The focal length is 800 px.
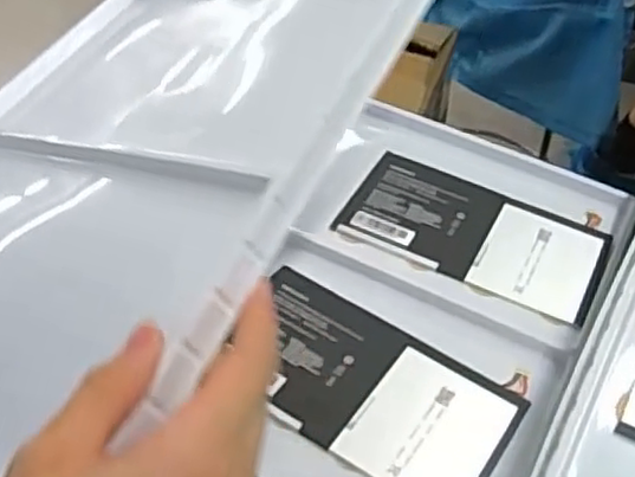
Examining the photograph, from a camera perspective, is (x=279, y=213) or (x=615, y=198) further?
(x=615, y=198)

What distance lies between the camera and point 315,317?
1.573 ft

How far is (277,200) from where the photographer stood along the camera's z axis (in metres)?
0.330

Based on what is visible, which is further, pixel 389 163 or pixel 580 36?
pixel 580 36

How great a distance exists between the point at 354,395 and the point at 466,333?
8.3 centimetres

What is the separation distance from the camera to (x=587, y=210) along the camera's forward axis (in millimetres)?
560

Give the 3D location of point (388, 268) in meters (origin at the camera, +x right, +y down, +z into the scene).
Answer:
(0.046, 0.019, 0.512)

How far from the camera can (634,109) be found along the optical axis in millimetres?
1370

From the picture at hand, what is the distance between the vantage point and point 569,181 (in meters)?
0.577

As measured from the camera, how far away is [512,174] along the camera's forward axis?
1.914 ft

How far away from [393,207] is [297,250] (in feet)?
0.261

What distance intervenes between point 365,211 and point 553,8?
522 millimetres

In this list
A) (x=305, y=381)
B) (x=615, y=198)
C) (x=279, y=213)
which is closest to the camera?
(x=279, y=213)

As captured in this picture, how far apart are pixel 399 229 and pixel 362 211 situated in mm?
30

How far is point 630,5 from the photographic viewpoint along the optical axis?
966 mm

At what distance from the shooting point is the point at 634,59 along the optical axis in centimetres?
103.5

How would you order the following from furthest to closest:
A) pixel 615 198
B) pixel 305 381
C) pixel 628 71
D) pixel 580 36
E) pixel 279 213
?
pixel 628 71
pixel 580 36
pixel 615 198
pixel 305 381
pixel 279 213

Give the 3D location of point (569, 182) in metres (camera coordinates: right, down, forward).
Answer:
(0.184, -0.041, 0.576)

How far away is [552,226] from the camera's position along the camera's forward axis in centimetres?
54.7

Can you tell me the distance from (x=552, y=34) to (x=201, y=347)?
0.793m

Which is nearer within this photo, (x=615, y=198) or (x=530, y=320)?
(x=530, y=320)

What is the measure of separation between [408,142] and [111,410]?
1.260 ft

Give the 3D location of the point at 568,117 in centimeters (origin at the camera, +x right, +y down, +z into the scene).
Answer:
(31.9, -15.4, 100.1)
